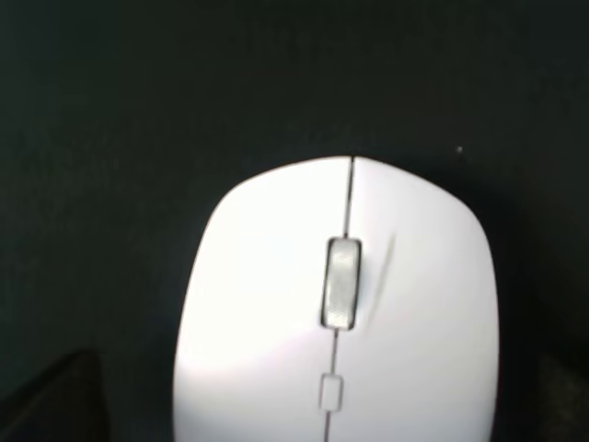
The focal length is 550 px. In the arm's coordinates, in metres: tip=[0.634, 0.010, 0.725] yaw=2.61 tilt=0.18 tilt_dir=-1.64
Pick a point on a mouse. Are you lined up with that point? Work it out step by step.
Mouse: at (367, 304)
Where the gripper would land: (313, 367)
Gap right in the image ≈ 0.011 m
Gap up in the image ≈ 0.017 m
Image right, in the arm's axes = (cos(yaw), sin(yaw)) = (cos(2.61), sin(2.61)) = (-0.862, 0.507)
Image up, in the arm's axes = (-sin(yaw), cos(yaw)) = (-0.507, -0.862)
Move = gap right × image right + gap up × image up = 0.011 × (-0.862, 0.507) + 0.017 × (-0.507, -0.862) = (-0.018, -0.009) m
New position = tip + move = (0.634, 0.010) + (-0.018, -0.009) = (0.616, 0.001) m
Distance to move = √((-0.018)² + (-0.009)²) = 0.02012 m
Lined up (within 0.02 m)? 0.02012 ≥ 0.02, so no
